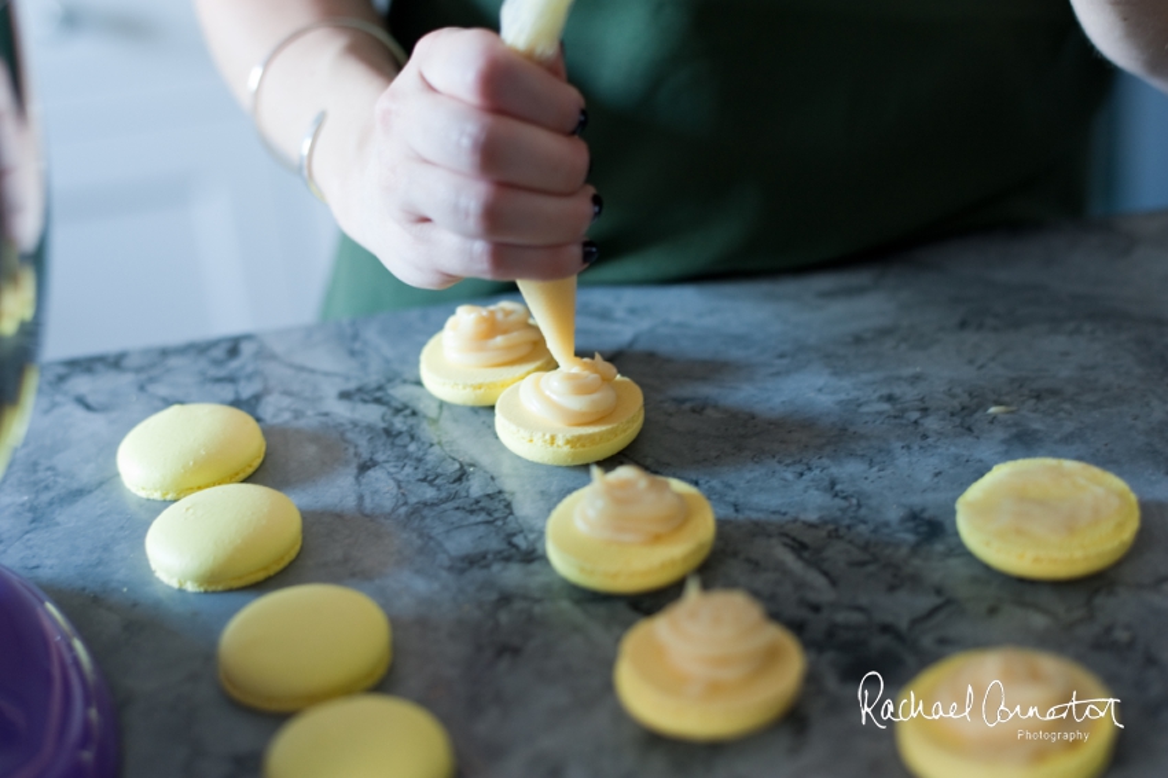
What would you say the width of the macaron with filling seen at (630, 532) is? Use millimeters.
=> about 47 mm
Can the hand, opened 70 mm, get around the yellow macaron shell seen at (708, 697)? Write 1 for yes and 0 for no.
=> 1
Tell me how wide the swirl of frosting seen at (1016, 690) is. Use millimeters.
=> about 33 mm
